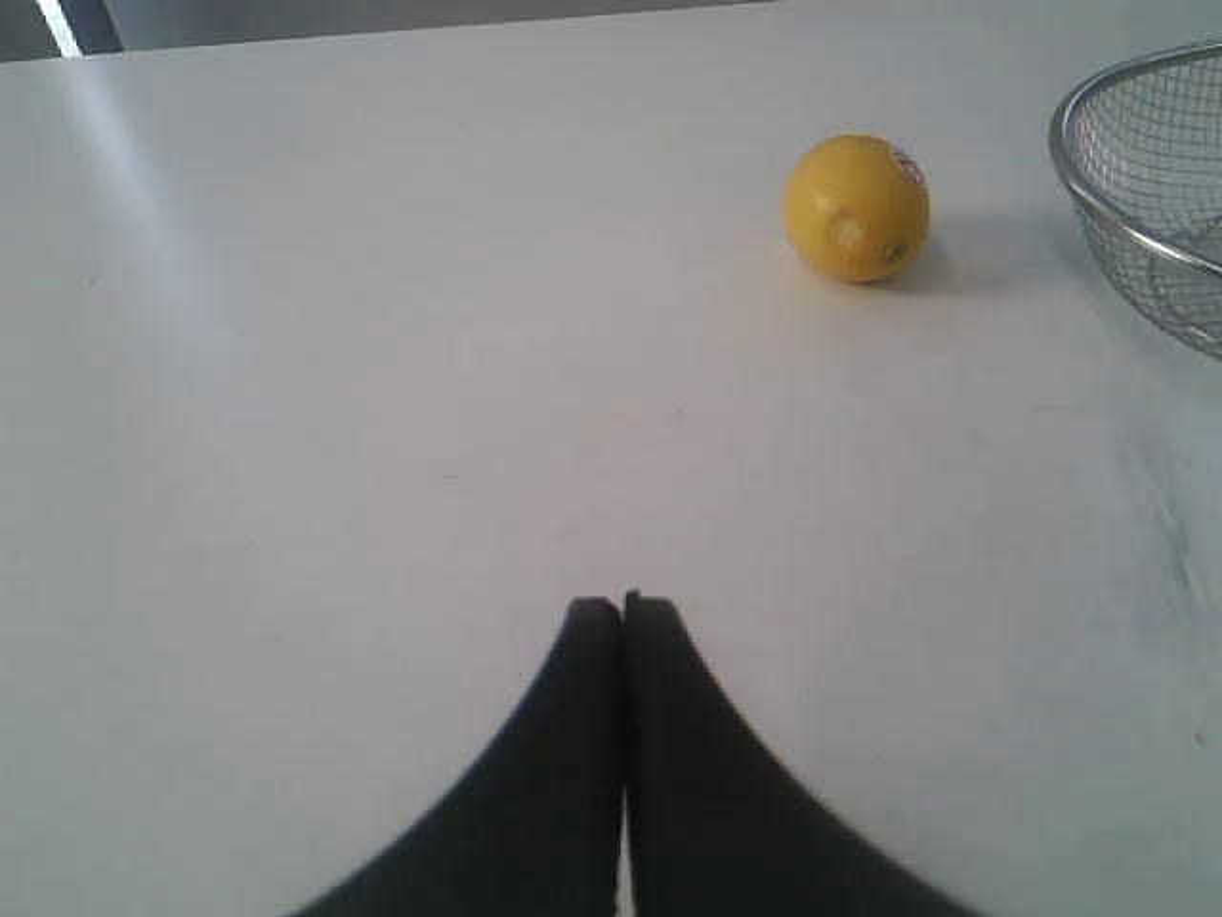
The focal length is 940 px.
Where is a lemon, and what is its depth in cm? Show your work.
Position in the image: (854, 191)
Edges: (783, 208), (928, 208)
Size in the image = 928 - 783 = 145 px
Physical size: about 5.7 cm
Distance = focal length * physical size / size in the image = 940 * 5.7 / 145 = 37.0 cm
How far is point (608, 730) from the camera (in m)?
0.087
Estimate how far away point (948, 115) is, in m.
0.514
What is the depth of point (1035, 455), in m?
0.317
